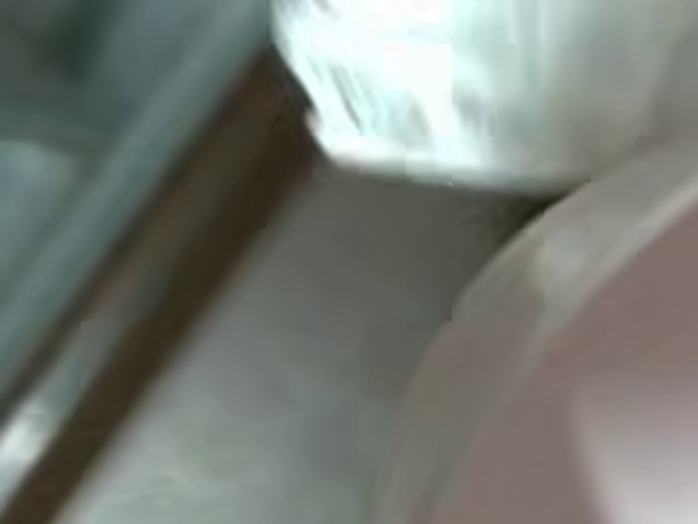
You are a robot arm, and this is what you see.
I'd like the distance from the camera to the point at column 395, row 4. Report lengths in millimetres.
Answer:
The point at column 395, row 4 sits about 127 mm away.
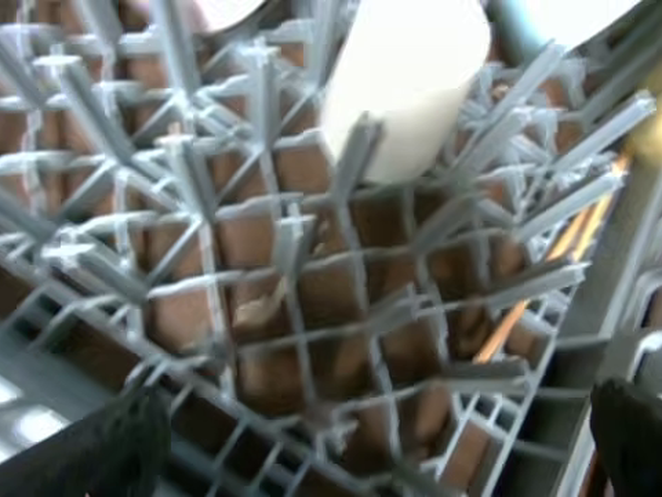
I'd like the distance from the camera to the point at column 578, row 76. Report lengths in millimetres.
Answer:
The point at column 578, row 76 sits about 312 mm away.
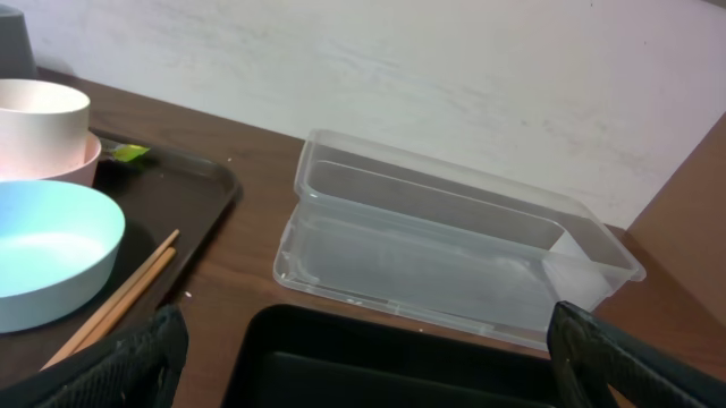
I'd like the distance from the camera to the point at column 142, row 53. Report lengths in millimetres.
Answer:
The point at column 142, row 53 sits about 543 mm away.
